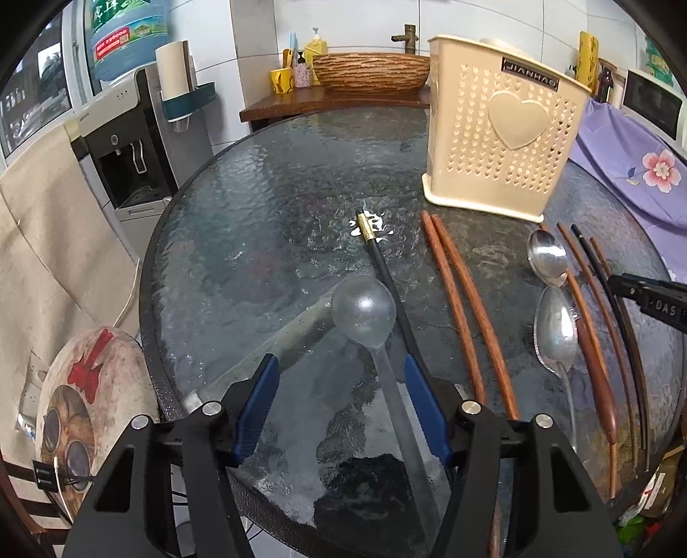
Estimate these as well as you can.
Q: Give the depth of the spot at pixel x=252, y=403 relative to the camera. Use m.
A: 0.080
Q: I need to know which of the spot at pixel x=424, y=483 and the spot at pixel x=251, y=235 is farther from the camera.
A: spot at pixel x=251, y=235
Q: From the viewpoint of this shot, is the spot at pixel x=214, y=358 under 0.21 meters away? Reply YES or NO.
A: YES
Q: Given the spot at pixel x=427, y=220 and the spot at pixel x=368, y=400, return the one farther from the camera.
A: spot at pixel x=427, y=220
Q: How far away from the viewer does the spot at pixel x=311, y=216 sit in m?
A: 0.223
Q: Measure the spot at pixel x=214, y=358 to the spot at pixel x=368, y=400, straight line. Use m.
A: 0.092
